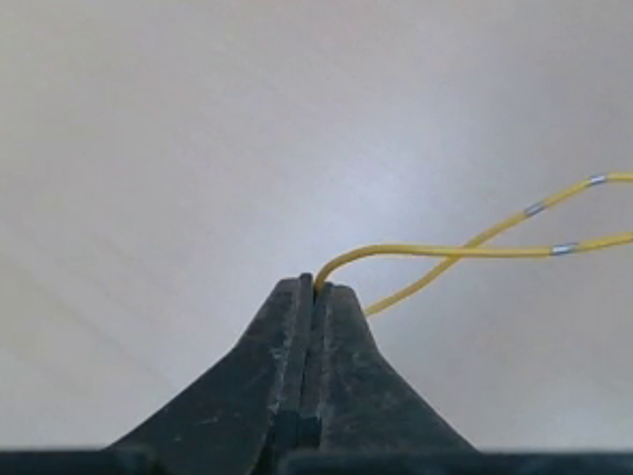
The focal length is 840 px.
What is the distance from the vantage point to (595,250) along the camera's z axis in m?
0.328

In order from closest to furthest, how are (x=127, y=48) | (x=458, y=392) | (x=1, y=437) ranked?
(x=1, y=437)
(x=458, y=392)
(x=127, y=48)

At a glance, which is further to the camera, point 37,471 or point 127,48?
point 127,48

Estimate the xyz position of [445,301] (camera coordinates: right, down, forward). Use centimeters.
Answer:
(4.8, 2.4, 31.4)

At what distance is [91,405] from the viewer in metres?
0.289

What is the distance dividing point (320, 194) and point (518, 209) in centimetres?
7.9

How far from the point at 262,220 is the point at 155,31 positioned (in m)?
0.090

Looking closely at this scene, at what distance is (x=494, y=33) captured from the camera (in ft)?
1.164

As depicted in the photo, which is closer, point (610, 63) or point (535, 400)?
point (535, 400)

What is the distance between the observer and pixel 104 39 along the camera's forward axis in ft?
1.090

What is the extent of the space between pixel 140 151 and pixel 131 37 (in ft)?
0.163

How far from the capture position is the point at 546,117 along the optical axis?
1.130 feet

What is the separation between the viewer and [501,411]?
0.303 metres

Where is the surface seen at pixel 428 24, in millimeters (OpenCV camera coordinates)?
(47, -90, 352)

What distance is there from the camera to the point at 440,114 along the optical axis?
33.9 cm

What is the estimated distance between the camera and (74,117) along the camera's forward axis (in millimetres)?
321

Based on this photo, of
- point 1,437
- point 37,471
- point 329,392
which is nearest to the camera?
point 37,471

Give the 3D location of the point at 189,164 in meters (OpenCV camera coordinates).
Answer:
(-0.048, -0.028, 0.320)

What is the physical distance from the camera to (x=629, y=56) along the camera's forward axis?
0.359 metres

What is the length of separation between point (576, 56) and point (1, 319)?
25.3cm

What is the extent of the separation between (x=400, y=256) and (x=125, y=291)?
101 millimetres

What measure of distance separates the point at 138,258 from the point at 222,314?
36 millimetres
